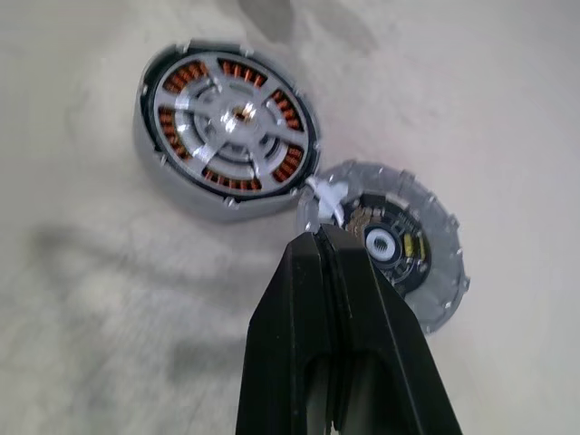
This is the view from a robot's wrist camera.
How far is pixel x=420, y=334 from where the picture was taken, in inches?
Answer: 2.5 in
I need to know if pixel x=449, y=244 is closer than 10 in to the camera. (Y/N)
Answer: Y
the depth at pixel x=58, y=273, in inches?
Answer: 5.8 in
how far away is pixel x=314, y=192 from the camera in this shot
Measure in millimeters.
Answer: 169 mm
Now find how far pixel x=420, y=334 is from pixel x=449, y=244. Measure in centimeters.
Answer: 13.5 cm
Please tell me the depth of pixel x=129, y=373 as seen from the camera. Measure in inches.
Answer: 5.7 in
